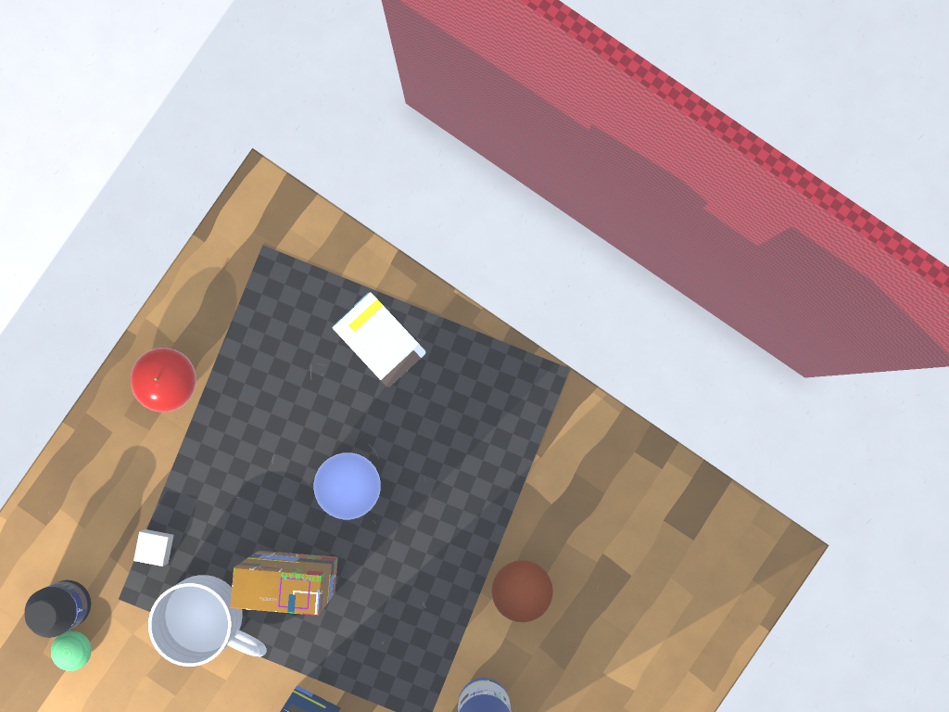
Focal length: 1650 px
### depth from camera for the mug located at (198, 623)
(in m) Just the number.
1.68

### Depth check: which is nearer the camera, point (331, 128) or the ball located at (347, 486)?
ball located at (347, 486)

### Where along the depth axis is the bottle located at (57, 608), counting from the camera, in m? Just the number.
1.59

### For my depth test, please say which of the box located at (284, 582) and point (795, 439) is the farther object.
point (795, 439)

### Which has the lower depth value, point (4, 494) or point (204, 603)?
point (204, 603)

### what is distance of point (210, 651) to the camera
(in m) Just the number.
1.68

